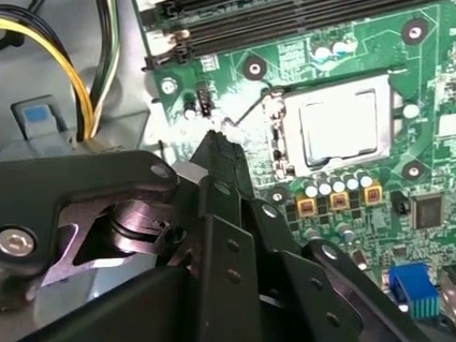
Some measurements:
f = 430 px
**Question:** Before I do anything, I need to know how wide the chip at (428,206) is. (Unit: centimetres) Tell me briefly.
**Answer:** Looks like 1.6 cm.

**Question:** In this picture, how far from the camera is the chip at (428,206), in centimetres? Tell me briefly.
**Answer:** Around 24.3 cm.

